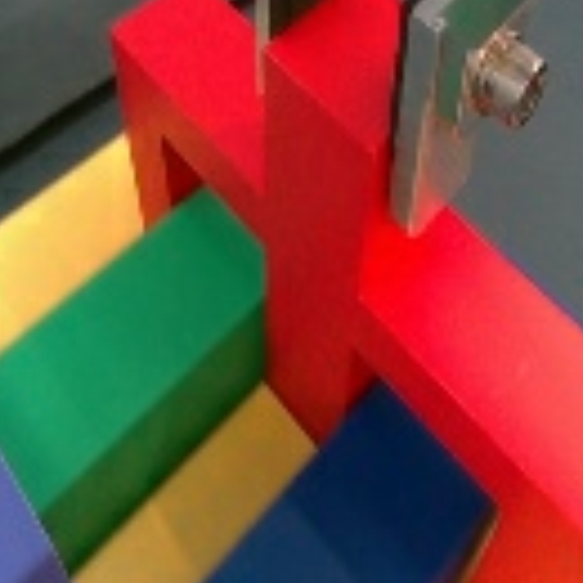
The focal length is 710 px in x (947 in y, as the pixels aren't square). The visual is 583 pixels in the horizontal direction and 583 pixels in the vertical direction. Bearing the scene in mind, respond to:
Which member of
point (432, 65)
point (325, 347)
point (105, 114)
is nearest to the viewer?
point (432, 65)

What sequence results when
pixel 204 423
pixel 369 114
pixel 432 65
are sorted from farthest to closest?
1. pixel 204 423
2. pixel 369 114
3. pixel 432 65

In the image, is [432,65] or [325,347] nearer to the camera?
[432,65]

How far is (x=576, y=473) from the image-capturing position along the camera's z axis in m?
0.135

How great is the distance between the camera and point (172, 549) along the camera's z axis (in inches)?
7.49

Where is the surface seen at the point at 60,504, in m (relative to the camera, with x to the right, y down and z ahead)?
(-0.055, 0.038, 0.172)

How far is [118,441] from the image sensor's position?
177 mm

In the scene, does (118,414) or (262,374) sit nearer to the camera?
(118,414)

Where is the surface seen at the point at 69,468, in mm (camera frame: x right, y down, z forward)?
(-54, 32, 172)

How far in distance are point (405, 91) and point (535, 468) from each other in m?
0.062

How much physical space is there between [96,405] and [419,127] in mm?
103

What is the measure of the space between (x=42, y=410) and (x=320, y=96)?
9.6 centimetres

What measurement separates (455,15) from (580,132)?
0.279 m

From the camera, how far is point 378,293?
15.4 centimetres

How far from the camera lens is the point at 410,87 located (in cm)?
11.6

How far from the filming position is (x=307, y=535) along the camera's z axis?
167 millimetres

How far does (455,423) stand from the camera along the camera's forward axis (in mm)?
147

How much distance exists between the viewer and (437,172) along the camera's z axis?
13.1 centimetres

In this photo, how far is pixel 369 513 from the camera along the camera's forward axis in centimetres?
17.0

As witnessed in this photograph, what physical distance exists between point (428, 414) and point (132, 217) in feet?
0.437

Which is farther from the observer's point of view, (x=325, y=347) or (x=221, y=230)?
(x=221, y=230)

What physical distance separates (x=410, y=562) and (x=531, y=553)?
0.029 metres

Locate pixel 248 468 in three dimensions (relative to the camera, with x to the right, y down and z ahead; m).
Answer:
(-0.012, 0.038, 0.202)
